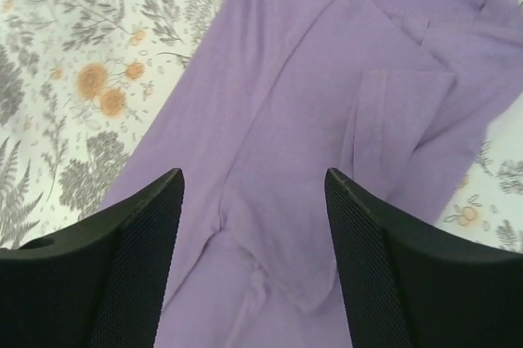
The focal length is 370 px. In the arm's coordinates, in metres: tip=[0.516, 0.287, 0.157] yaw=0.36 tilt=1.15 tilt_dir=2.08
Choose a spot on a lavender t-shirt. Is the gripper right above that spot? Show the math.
Lavender t-shirt: pixel (315, 74)
Where the gripper would land: (316, 199)
Offset right in the image ≈ 0.004 m
Offset up in the image ≈ 0.100 m
Image right, in the arm's axes = (cos(yaw), sin(yaw)) = (cos(0.36), sin(0.36)) = (0.936, 0.352)
Image up, in the arm's axes = (-sin(yaw), cos(yaw)) = (-0.352, 0.936)
Move = offset right × image right + offset up × image up = 0.004 × (0.936, 0.352) + 0.100 × (-0.352, 0.936) = (-0.031, 0.095) m
Goal = tip + move = (0.516, 0.287) + (-0.031, 0.095) = (0.485, 0.382) m
Length of the move = √((-0.031)² + 0.095²) = 0.100 m
Lined up (within 0.02 m)? 0.100 ≥ 0.02, so no
